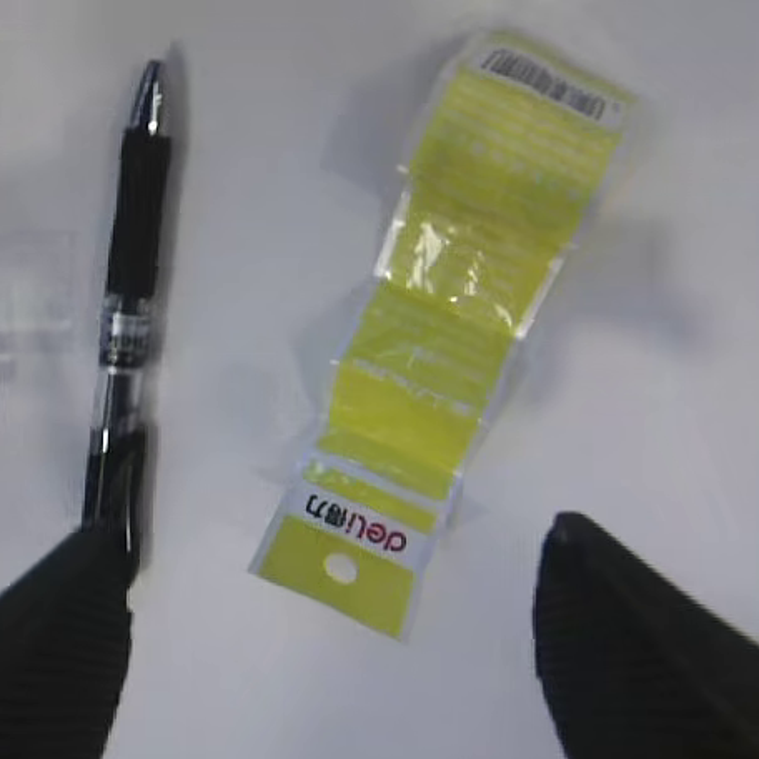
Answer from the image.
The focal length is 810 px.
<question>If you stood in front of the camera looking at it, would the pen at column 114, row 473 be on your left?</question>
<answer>No</answer>
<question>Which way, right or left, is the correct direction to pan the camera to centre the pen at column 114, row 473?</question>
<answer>Left</answer>
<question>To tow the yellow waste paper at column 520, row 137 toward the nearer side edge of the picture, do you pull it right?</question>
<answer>Yes</answer>
